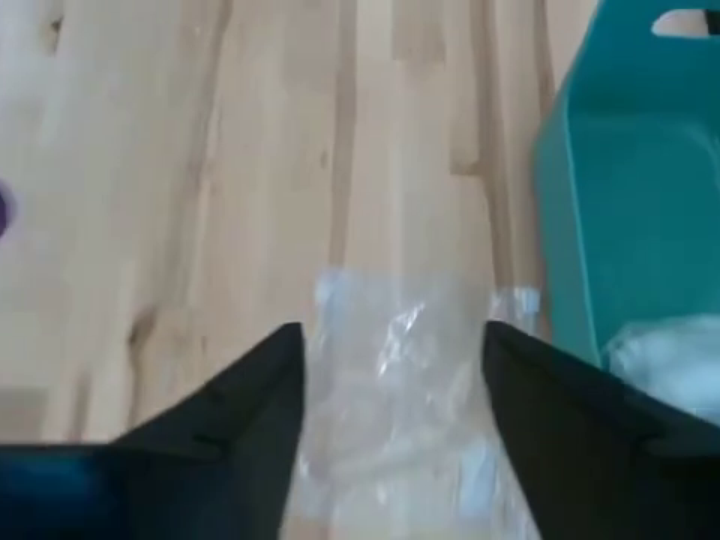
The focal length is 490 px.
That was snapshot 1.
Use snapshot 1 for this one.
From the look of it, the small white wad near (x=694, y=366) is 27.1 centimeters from the camera.
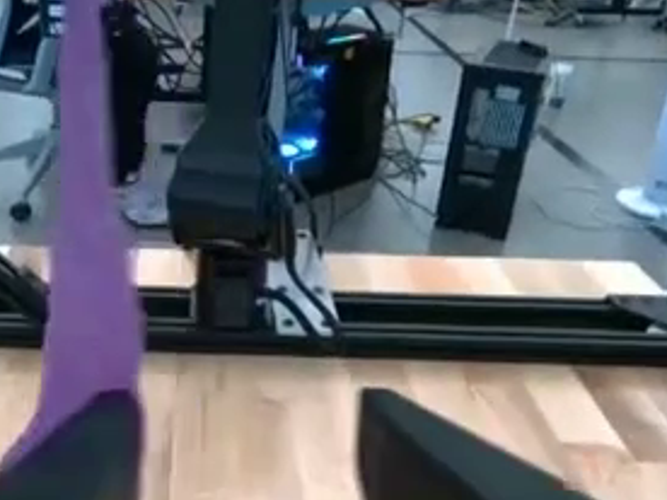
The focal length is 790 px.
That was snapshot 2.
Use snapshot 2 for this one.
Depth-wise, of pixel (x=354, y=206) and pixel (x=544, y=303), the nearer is pixel (x=544, y=303).
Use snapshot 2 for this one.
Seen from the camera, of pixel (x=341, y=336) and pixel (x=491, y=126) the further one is pixel (x=491, y=126).
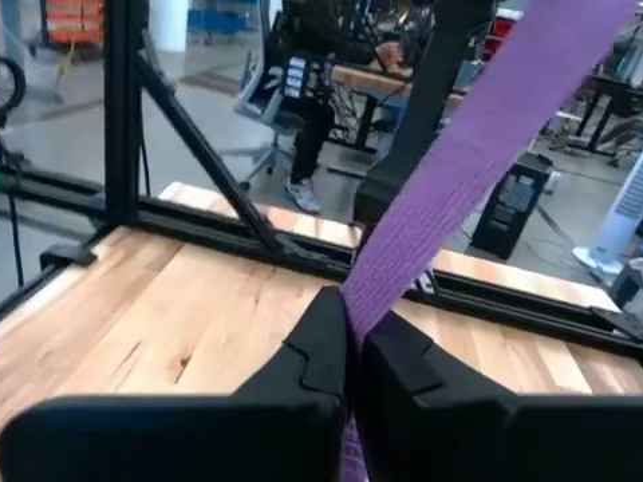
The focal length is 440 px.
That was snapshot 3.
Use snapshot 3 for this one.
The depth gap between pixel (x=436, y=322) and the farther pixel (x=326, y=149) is 294.5 centimeters.
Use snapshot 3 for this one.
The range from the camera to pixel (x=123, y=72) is 50.1 centimeters.
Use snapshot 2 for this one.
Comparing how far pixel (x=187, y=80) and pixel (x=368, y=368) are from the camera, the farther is pixel (x=187, y=80).
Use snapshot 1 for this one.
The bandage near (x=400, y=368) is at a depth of 32.2 centimeters.
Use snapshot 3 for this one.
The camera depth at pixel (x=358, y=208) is 55.8 centimeters.
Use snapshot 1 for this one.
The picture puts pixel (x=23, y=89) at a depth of 35.5 centimeters.
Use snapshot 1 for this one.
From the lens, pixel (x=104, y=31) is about 37.4 centimeters away.
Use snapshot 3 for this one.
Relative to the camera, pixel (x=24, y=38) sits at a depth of 341.9 centimeters.
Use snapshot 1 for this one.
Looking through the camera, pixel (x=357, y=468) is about 28.9 centimeters away.
